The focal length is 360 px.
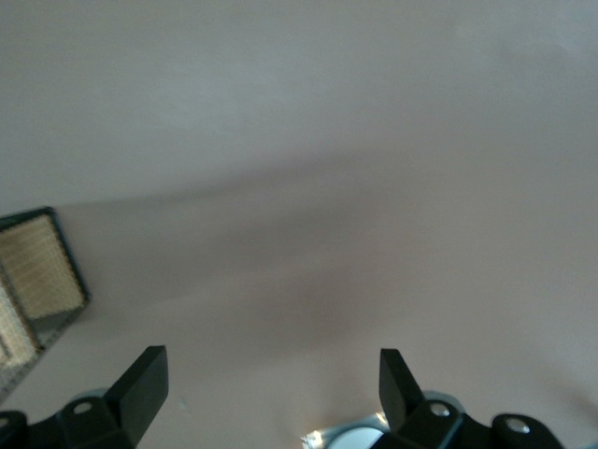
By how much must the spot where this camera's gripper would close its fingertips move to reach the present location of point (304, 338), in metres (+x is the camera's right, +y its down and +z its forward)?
(0.016, 0.145, 0.496)

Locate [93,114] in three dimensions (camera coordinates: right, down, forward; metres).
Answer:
(-0.296, -0.159, 0.512)

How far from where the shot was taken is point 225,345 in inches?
25.12

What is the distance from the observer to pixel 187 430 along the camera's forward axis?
670 millimetres

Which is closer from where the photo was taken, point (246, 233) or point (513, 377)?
point (246, 233)

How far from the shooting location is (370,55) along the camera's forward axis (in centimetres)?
55.4

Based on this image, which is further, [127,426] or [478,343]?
[478,343]

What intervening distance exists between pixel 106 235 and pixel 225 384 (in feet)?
1.10

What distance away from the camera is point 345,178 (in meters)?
0.60

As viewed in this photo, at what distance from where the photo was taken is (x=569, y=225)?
27.34 inches

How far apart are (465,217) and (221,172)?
436 mm

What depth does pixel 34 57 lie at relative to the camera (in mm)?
483

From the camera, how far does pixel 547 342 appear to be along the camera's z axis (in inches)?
29.95

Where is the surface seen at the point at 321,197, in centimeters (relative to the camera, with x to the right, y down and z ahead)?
(3.4, -4.6, 59.8)

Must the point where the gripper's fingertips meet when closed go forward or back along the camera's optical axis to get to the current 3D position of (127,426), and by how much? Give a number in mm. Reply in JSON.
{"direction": "back", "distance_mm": 47}

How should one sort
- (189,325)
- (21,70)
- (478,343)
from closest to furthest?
(21,70), (189,325), (478,343)

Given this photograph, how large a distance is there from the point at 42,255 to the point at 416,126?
59.4 cm

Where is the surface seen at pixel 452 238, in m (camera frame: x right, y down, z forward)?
(0.277, 0.022, 0.659)

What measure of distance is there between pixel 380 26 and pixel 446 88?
146 millimetres

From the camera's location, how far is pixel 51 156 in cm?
51.6

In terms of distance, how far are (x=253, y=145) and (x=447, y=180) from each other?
0.34 m

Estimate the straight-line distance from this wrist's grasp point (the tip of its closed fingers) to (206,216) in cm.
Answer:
44.1

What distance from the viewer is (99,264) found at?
0.57 metres

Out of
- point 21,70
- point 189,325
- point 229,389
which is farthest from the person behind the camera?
point 229,389

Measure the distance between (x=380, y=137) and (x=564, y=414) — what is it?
0.78 metres

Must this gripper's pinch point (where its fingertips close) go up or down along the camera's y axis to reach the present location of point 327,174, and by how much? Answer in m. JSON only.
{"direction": "up", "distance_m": 0.144}

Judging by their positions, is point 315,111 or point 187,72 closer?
point 187,72
